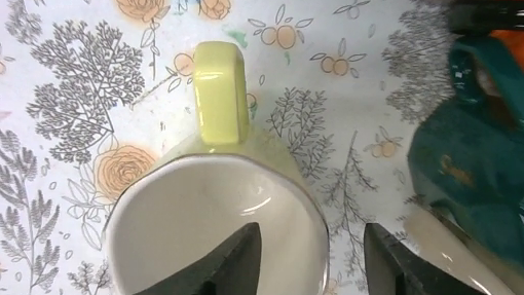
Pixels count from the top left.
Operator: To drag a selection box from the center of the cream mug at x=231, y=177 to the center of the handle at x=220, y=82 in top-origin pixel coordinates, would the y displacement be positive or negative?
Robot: Negative
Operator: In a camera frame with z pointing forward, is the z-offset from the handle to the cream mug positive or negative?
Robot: Positive
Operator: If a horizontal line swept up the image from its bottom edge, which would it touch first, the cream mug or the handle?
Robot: The cream mug
